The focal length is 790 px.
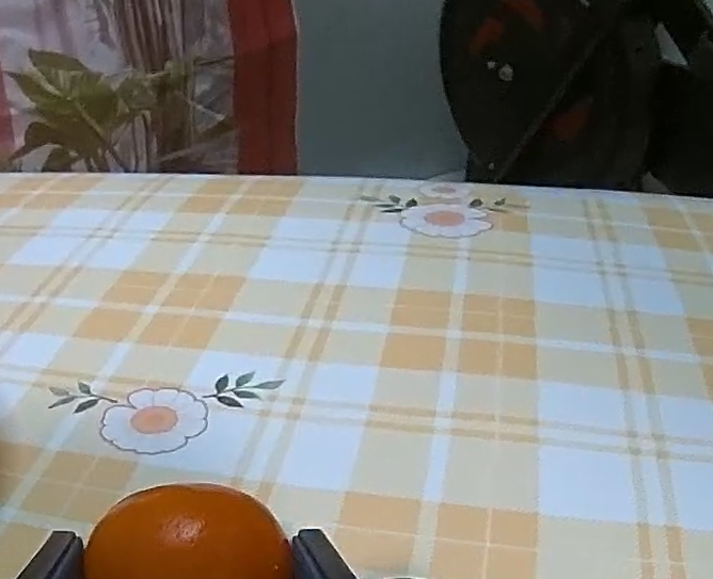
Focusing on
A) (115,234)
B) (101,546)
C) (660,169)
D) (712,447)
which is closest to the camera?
(101,546)

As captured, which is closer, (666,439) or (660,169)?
(666,439)

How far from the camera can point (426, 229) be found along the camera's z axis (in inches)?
12.94

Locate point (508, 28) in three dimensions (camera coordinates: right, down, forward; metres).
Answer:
(0.260, -0.422, 1.239)

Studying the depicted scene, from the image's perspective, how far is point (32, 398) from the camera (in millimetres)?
228

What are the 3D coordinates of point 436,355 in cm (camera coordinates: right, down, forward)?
(2.5, 2.0, 24.8)

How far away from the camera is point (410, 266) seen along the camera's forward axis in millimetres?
300

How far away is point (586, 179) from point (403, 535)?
1.128m

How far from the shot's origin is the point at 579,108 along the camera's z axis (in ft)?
3.878

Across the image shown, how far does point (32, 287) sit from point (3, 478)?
11.0cm

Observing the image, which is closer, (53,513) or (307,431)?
(53,513)

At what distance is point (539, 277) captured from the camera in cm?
29.3

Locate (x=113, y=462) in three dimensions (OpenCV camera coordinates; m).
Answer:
(-0.065, 0.046, 0.204)

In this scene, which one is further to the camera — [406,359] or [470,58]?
[470,58]

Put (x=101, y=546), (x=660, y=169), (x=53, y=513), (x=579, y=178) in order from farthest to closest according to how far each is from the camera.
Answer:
(x=579, y=178) > (x=660, y=169) > (x=53, y=513) > (x=101, y=546)

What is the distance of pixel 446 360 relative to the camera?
245 millimetres

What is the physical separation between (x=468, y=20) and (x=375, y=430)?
1228 millimetres

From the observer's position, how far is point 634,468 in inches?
7.97

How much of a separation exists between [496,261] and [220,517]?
19.3cm

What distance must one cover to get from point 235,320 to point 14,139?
0.617m

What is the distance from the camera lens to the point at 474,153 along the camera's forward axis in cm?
141.9

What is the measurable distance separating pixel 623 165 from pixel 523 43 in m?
0.250

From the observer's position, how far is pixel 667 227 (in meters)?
0.335
